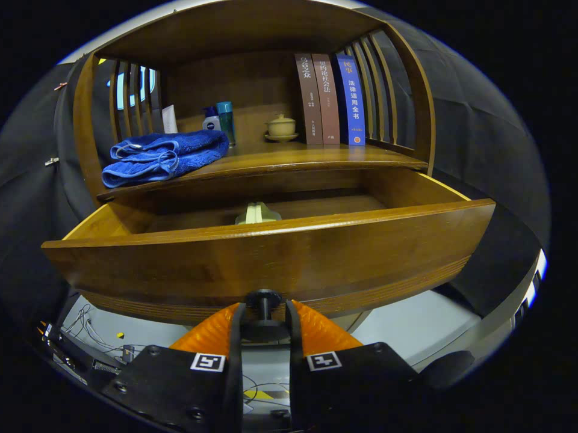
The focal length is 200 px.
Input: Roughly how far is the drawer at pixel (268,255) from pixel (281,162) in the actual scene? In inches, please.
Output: ~6 inches
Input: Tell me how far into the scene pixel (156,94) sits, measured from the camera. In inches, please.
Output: ~14 inches
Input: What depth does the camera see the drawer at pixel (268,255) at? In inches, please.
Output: ~4 inches
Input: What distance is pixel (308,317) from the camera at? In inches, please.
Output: ~4 inches
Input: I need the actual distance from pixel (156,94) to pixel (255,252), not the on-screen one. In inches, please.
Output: ~24 inches
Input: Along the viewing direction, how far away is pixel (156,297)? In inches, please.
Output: ~5 inches
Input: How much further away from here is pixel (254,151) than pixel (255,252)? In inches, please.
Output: ~9 inches
